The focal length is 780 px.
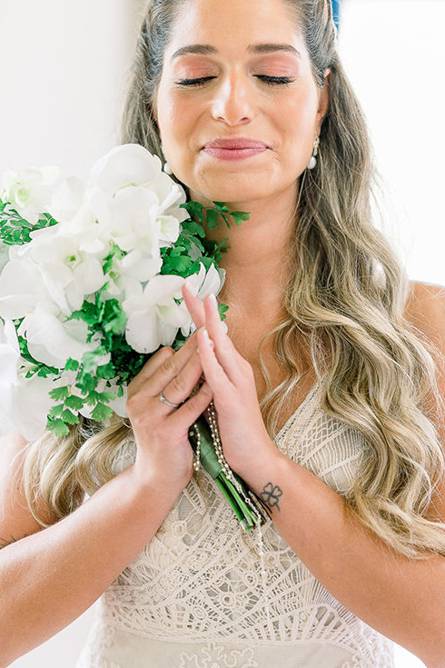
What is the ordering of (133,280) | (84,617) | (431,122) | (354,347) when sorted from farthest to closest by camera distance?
(431,122) → (84,617) → (354,347) → (133,280)

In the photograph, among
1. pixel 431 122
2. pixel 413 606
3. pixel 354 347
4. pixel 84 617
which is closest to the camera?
pixel 413 606

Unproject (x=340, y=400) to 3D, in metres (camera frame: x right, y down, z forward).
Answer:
(0.19, 0.11, 1.27)

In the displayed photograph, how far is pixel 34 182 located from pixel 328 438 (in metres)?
0.60

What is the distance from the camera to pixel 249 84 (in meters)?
1.23

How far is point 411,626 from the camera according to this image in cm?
113

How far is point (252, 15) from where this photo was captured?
1250 millimetres

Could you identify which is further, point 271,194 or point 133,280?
point 271,194

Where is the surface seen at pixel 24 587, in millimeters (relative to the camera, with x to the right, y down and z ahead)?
(-302, 387, 1210)

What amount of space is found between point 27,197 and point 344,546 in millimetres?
664

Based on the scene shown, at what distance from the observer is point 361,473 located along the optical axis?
48.5 inches

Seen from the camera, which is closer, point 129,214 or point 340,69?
point 129,214

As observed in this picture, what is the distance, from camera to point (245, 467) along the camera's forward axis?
43.7 inches

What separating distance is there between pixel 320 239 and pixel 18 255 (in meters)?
0.67

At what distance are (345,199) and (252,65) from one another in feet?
1.19

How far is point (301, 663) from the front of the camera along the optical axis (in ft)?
4.03

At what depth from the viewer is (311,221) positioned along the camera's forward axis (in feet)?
4.85

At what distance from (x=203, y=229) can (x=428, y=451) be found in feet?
1.70

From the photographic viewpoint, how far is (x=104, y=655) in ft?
4.31

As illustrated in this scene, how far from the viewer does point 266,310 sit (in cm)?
143

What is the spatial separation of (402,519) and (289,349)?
36 centimetres

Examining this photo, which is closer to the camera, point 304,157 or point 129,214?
point 129,214

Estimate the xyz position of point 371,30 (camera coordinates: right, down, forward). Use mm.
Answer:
(550, -1118, 2813)
